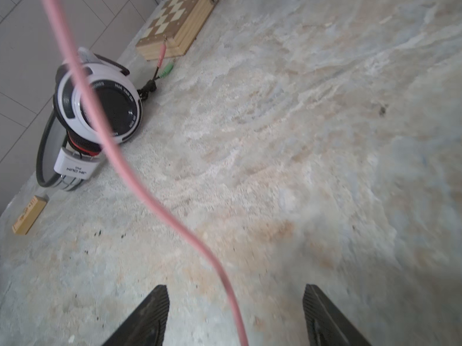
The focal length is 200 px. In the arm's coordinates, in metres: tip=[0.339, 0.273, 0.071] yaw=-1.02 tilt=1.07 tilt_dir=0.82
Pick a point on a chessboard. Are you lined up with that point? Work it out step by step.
Chessboard: pixel (178, 22)
Going straight down, the gripper lands at: (266, 300)
Gap right in the picture ~ -0.099 m
Gap up in the picture ~ 0.385 m
Picture right, in the arm's axes = (cos(yaw), sin(yaw)) = (cos(-1.02), sin(-1.02)) = (0.523, -0.852)
Picture up, in the arm's axes = (-sin(yaw), cos(yaw)) = (0.852, 0.523)
Move = gap right * picture right + gap up * picture up = -0.099 * (0.523, -0.852) + 0.385 * (0.852, 0.523) = (0.276, 0.286) m
Target = tip + move = (0.339, 0.273) + (0.276, 0.286) = (0.615, 0.559) m
Length of the move = sqrt(0.276**2 + 0.286**2) = 0.397 m
Lined up (within 0.02 m)? 0.397 >= 0.02, so no
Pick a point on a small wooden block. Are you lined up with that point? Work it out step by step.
Small wooden block: pixel (36, 206)
Going straight down, the gripper lands at: (266, 300)
Gap right in the picture ~ -0.397 m
Gap up in the picture ~ 0.145 m
Picture right, in the arm's axes = (cos(yaw), sin(yaw)) = (cos(-1.02), sin(-1.02)) = (0.523, -0.852)
Picture up, in the arm's axes = (-sin(yaw), cos(yaw)) = (0.852, 0.523)
Move = gap right * picture right + gap up * picture up = -0.397 * (0.523, -0.852) + 0.145 * (0.852, 0.523) = (-0.084, 0.414) m
Target = tip + move = (0.339, 0.273) + (-0.084, 0.414) = (0.255, 0.687) m
Length of the move = sqrt((-0.084)**2 + 0.414**2) = 0.422 m
Lined up (within 0.02 m)? 0.422 >= 0.02, so no
